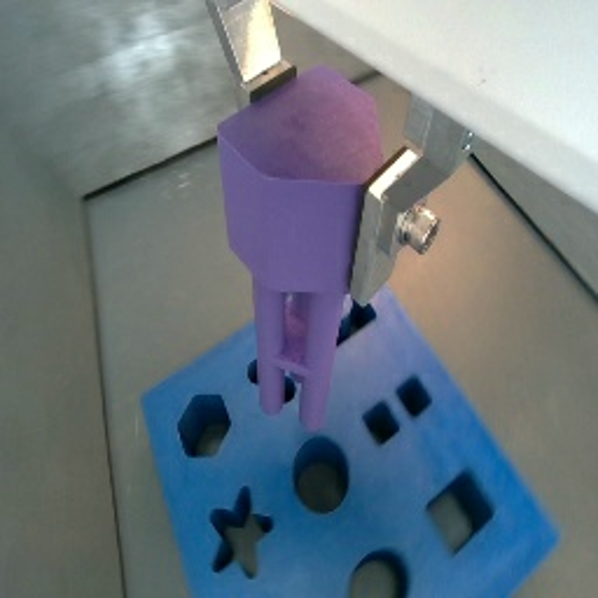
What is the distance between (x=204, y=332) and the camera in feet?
1.28

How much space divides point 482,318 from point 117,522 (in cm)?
37.6

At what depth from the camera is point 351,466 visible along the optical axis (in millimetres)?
272

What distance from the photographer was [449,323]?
14.83 inches

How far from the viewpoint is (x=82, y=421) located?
0.33 meters

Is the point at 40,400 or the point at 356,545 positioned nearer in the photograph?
the point at 356,545

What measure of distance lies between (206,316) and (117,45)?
314 millimetres

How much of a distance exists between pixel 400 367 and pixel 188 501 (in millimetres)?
184

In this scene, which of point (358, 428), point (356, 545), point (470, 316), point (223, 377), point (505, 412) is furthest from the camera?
point (470, 316)

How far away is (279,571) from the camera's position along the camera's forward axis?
0.24m

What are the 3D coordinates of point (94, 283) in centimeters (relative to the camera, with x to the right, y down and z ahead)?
(-23.4, -1.6, 43.1)

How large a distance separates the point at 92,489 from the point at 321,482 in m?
0.19

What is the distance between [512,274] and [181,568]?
15.51 inches

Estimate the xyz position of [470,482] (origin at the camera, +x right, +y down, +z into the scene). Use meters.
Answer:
(0.133, 0.101, 0.270)

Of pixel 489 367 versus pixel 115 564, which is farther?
pixel 489 367

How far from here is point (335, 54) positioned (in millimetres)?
567

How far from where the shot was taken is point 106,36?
47.7 cm

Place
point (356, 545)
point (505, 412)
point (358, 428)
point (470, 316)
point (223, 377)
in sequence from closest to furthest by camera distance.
1. point (356, 545)
2. point (358, 428)
3. point (223, 377)
4. point (505, 412)
5. point (470, 316)

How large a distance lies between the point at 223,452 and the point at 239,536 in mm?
59

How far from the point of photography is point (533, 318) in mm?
373

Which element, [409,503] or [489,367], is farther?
[489,367]

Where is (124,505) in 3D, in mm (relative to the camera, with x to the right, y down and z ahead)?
(-146, 134, 317)

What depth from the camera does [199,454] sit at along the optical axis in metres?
0.33
